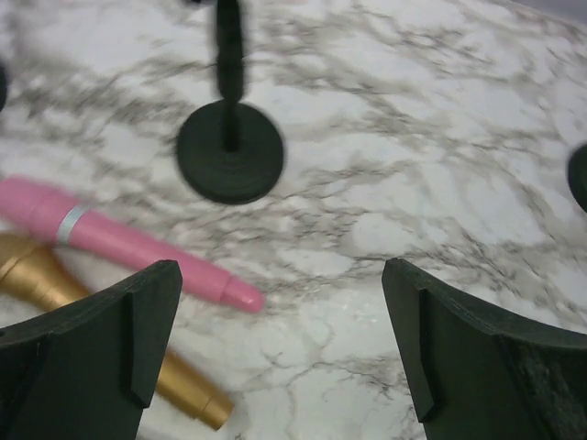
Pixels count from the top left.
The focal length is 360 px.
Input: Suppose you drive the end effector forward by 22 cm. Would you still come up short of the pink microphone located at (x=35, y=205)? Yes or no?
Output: no
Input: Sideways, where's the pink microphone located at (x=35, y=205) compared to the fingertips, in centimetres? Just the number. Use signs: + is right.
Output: -20.0
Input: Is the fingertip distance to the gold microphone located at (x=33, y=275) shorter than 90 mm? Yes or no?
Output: no
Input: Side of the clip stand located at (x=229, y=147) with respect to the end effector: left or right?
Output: left
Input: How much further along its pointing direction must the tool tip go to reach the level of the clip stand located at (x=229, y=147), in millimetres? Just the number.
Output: 192
